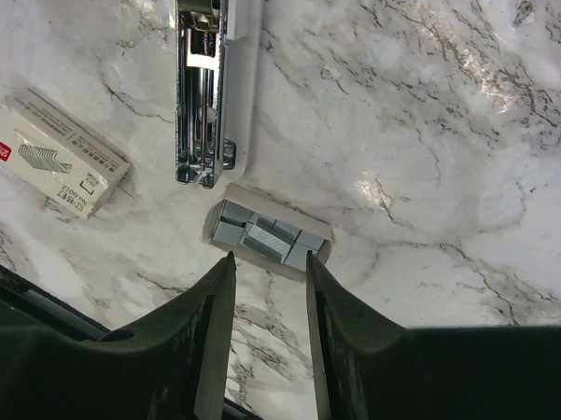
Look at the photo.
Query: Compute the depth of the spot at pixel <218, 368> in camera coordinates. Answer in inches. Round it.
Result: 4 in
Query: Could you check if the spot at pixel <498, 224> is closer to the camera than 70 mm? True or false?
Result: False
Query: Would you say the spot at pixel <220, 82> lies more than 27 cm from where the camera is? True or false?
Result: False
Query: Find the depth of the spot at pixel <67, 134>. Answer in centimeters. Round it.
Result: 16 cm
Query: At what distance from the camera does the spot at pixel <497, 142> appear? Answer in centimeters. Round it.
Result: 15 cm
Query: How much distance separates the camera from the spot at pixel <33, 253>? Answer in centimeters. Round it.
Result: 22 cm
